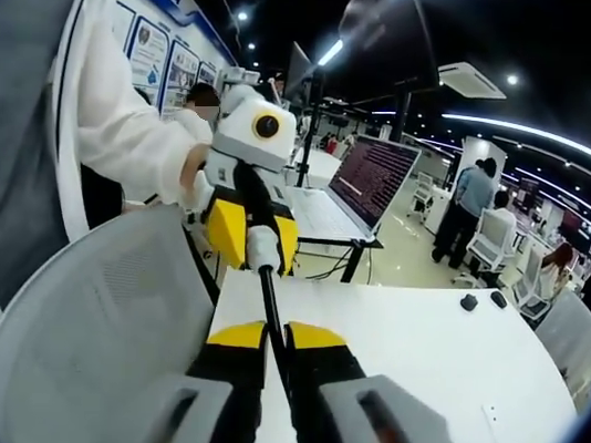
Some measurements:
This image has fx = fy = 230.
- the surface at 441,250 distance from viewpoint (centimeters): 284.7
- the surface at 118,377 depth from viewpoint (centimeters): 16.5
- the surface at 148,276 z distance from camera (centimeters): 27.3
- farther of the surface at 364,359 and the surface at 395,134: surface at 395,134
